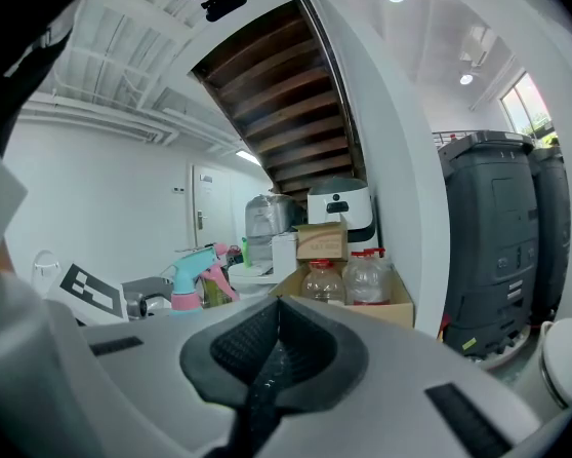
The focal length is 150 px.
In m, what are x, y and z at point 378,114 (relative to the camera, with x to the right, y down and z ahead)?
(0.445, -0.537, 0.566)

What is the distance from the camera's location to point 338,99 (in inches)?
46.92

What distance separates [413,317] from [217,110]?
255.1 cm

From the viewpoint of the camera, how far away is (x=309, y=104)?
1.327 m

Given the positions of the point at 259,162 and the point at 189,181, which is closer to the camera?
the point at 259,162

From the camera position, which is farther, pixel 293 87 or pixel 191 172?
pixel 191 172

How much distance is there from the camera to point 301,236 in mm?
1043

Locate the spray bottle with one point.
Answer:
(196, 273)

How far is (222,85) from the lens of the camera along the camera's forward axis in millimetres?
1251

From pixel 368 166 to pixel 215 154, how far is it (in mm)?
2797

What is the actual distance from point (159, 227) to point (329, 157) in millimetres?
2659

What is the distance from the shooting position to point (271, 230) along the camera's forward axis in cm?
151.7

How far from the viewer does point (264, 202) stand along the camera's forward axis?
1531 millimetres

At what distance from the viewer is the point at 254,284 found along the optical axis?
1128 millimetres

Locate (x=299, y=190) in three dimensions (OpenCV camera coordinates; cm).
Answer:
(22.6, -62.4, 246.0)

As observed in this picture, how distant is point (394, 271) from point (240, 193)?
10.775 ft

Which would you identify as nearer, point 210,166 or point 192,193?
point 192,193

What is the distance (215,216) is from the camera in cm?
282.3
